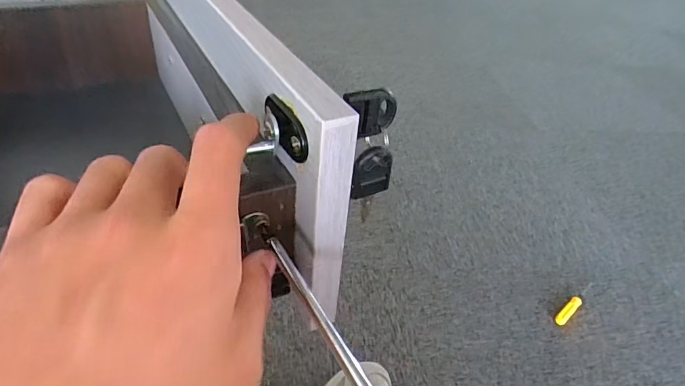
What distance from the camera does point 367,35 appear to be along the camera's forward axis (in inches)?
72.08

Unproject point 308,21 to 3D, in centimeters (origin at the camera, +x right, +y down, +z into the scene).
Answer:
(-15.3, -78.3, 201.6)

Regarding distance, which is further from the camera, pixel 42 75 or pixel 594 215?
pixel 594 215

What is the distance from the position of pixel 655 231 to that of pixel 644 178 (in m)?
0.23

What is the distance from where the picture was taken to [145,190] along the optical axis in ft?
0.51

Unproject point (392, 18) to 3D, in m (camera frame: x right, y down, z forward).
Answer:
(0.225, -0.788, 1.997)

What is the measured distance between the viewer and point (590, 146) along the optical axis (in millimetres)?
1219

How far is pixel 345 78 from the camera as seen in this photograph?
157.5cm

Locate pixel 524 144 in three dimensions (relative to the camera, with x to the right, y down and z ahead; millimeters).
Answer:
(490, -130, 1191)

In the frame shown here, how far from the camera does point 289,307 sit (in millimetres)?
726

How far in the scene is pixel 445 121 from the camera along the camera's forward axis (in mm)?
1293

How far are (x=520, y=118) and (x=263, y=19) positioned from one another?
1306mm

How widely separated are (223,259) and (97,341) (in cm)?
4.0

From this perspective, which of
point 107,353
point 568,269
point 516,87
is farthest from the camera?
point 516,87

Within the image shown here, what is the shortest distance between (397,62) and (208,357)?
5.405 feet

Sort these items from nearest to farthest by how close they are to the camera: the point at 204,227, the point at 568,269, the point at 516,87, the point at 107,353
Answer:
the point at 107,353 → the point at 204,227 → the point at 568,269 → the point at 516,87

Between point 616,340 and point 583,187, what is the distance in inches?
17.85

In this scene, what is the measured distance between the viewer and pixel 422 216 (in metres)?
0.95

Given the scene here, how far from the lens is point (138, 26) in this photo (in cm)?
39.4

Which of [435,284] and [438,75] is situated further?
[438,75]

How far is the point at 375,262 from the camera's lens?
0.83 m

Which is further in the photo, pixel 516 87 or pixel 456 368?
pixel 516 87

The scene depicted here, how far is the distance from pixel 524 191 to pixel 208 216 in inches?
40.01
